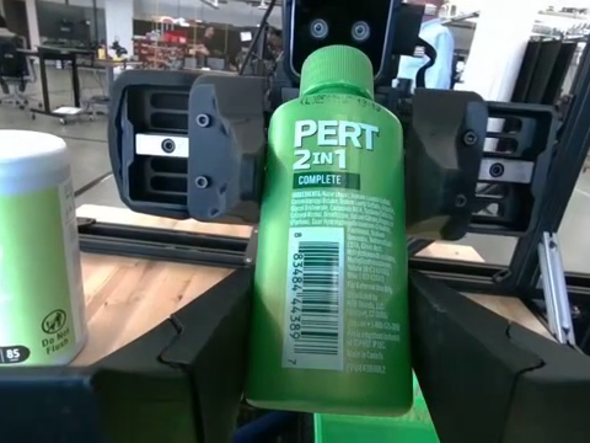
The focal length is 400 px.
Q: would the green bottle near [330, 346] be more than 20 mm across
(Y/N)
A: Y
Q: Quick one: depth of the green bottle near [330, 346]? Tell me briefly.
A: The estimated depth of the green bottle near [330, 346] from the camera is 82 mm.
